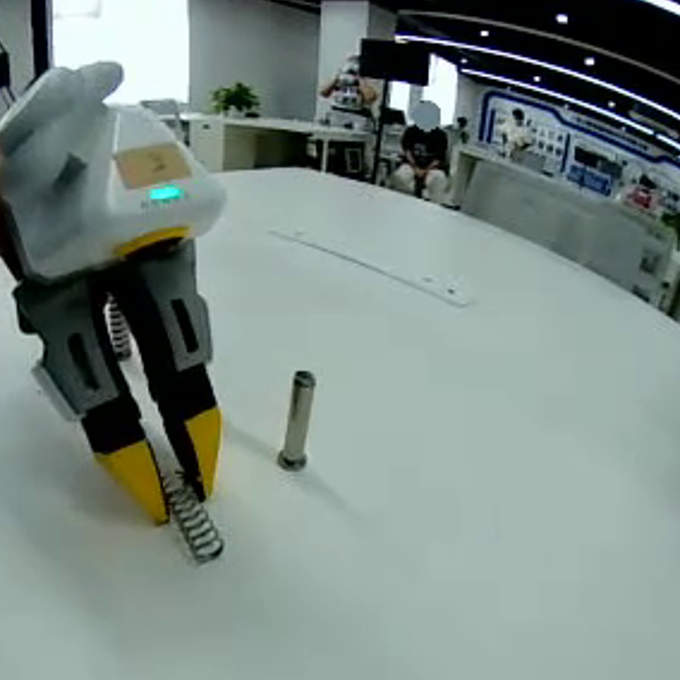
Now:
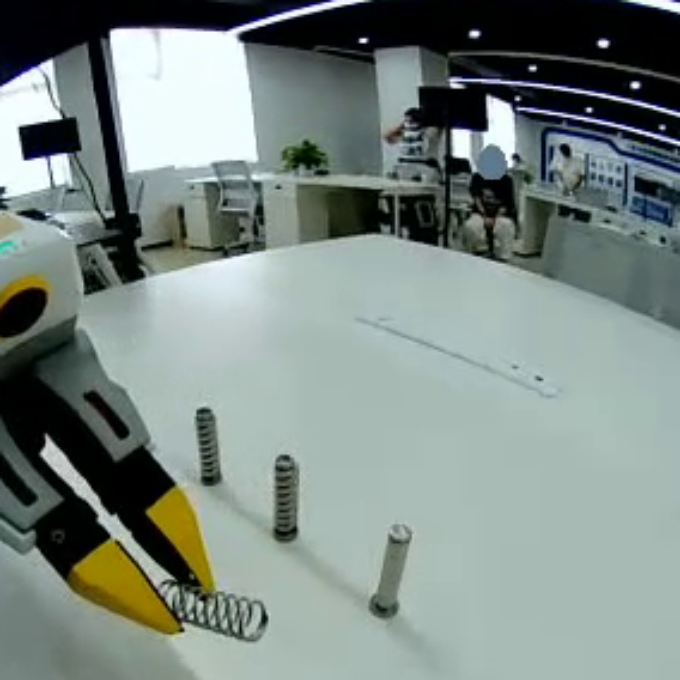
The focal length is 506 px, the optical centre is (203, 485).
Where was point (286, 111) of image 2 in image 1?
[222, 55]
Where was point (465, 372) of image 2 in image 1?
[385, 283]
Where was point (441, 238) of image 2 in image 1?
[368, 182]
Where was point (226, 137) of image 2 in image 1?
[158, 78]
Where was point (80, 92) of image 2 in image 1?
[16, 25]
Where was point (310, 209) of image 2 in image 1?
[236, 149]
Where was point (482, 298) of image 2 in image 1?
[405, 227]
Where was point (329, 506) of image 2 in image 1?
[248, 383]
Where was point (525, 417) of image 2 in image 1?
[444, 324]
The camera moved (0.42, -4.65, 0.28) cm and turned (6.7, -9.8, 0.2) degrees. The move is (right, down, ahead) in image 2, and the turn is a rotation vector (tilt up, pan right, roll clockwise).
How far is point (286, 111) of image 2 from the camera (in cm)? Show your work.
Match in image 1: (222, 55)
Lens distortion: too large to triangulate
Depth by eye ~ 430.1 cm
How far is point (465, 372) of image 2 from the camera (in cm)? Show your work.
Match in image 1: (385, 283)
Lens distortion: too large to triangulate
Depth by eye ~ 49.5 cm
